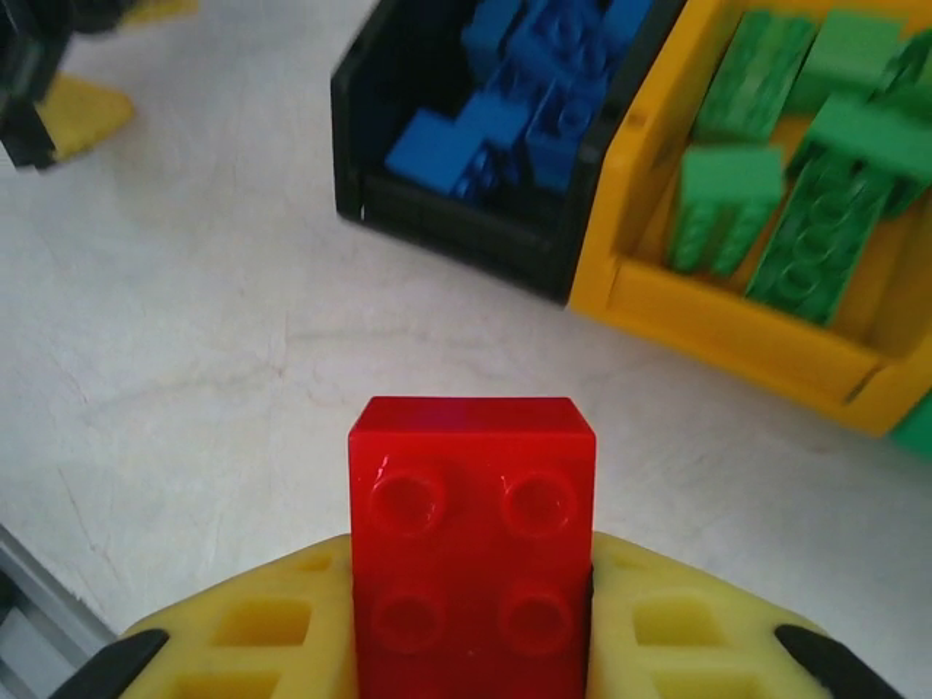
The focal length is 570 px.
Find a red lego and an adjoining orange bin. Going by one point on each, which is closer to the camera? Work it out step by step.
Red lego: at (471, 488), depth ≈ 7.2 cm
Adjoining orange bin: at (862, 370), depth ≈ 19.0 cm
Depths: 7.2 < 19.0
Closer to the camera: red lego
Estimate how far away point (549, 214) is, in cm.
28.0
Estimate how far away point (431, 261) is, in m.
0.290
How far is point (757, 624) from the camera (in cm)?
6.2
